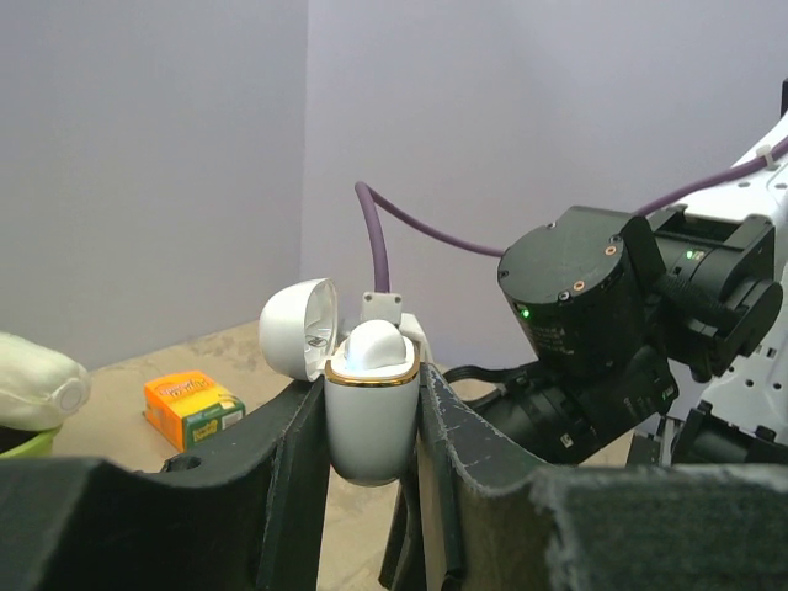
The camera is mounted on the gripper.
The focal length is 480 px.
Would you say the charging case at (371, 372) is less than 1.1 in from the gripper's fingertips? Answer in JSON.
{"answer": false}

